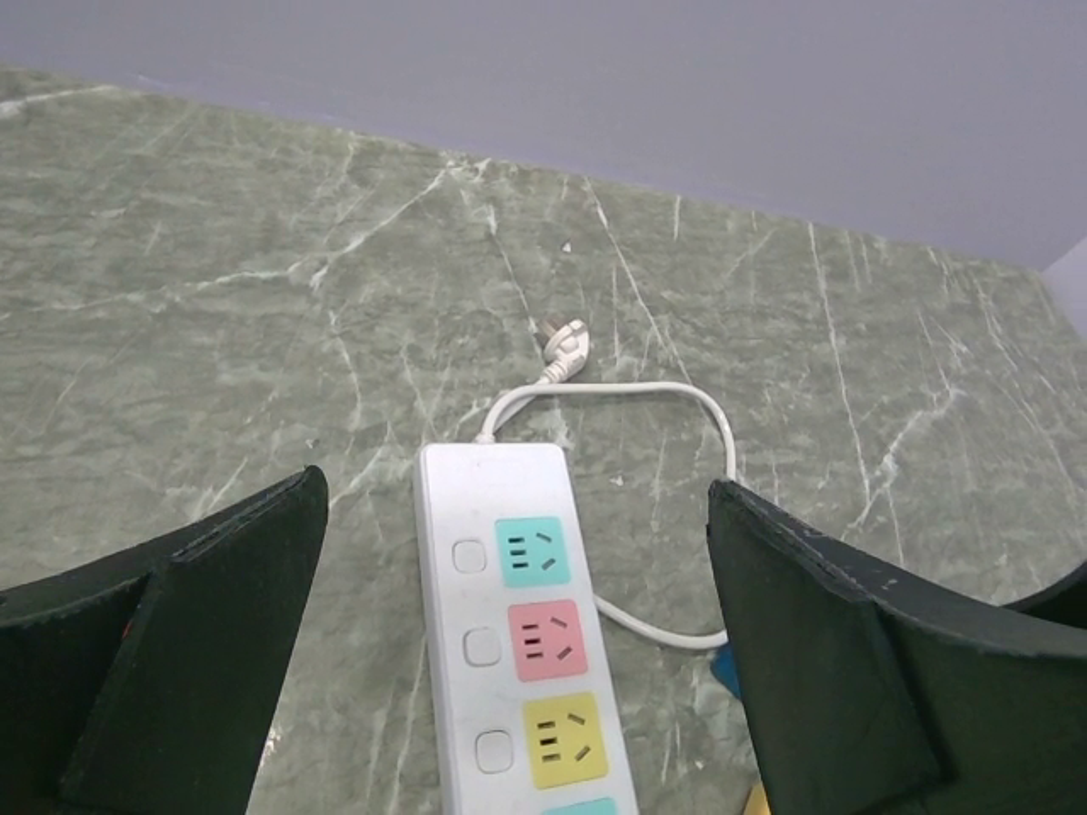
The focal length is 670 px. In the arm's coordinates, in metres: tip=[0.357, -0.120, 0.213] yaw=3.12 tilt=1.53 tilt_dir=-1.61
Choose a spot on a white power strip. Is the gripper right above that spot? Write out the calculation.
White power strip: at (450, 493)
Spot straight below the gripper: (382, 699)
Gap right in the image ≈ 0.014 m
Gap up in the image ≈ 0.087 m
Image right, in the arm's axes = (cos(yaw), sin(yaw)) = (cos(3.12), sin(3.12)) = (-1.000, 0.022)
Image up, in the arm's axes = (-sin(yaw), cos(yaw)) = (-0.022, -1.000)
Move = gap right × image right + gap up × image up = 0.014 × (-1.000, 0.022) + 0.087 × (-0.022, -1.000) = (-0.016, -0.087) m
Goal = tip + move = (0.357, -0.120) + (-0.016, -0.087) = (0.341, -0.207) m
Length of the move = √((-0.016)² + (-0.087)²) = 0.088 m
Lined up (within 0.02 m)? 0.088 ≥ 0.02, so no
